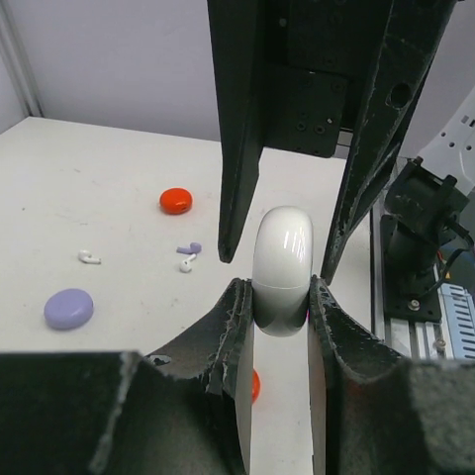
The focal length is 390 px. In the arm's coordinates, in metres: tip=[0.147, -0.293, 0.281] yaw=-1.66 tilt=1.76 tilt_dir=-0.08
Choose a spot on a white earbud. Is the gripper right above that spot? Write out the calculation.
White earbud: at (186, 267)
Spot straight below the gripper: (282, 288)
Offset right in the picture ≈ -0.117 m
Offset up in the picture ≈ 0.260 m
Picture right, in the arm's axes = (cos(yaw), sin(yaw)) = (cos(-1.66), sin(-1.66)) = (-0.089, -0.996)
Picture up, in the arm's axes = (-sin(yaw), cos(yaw)) = (0.996, -0.089)
Move = offset right × picture right + offset up × picture up = -0.117 × (-0.089, -0.996) + 0.260 × (0.996, -0.089) = (0.269, 0.093) m
Target = tip + move = (0.147, -0.293) + (0.269, 0.093) = (0.416, -0.200) m
Length of the move = √(0.269² + 0.093²) = 0.285 m
Lined up (within 0.02 m)? 0.285 ≥ 0.02, so no
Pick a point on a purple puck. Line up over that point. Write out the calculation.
Purple puck: at (69, 307)
Spot straight below the gripper: (282, 288)
Offset right in the picture ≈ -0.228 m
Offset up in the picture ≈ 0.175 m, after correcting for the viewing angle (in raw pixels, the point is below the landing spot)
Picture right, in the arm's axes = (cos(yaw), sin(yaw)) = (cos(-1.66), sin(-1.66)) = (-0.089, -0.996)
Picture up, in the arm's axes = (-sin(yaw), cos(yaw)) = (0.996, -0.089)
Move = offset right × picture right + offset up × picture up = -0.228 × (-0.089, -0.996) + 0.175 × (0.996, -0.089) = (0.195, 0.212) m
Target = tip + move = (0.147, -0.293) + (0.195, 0.212) = (0.342, -0.081) m
Length of the move = √(0.195² + 0.212²) = 0.288 m
Lined up before the move (within 0.02 m)? 0.288 ≥ 0.02, so no
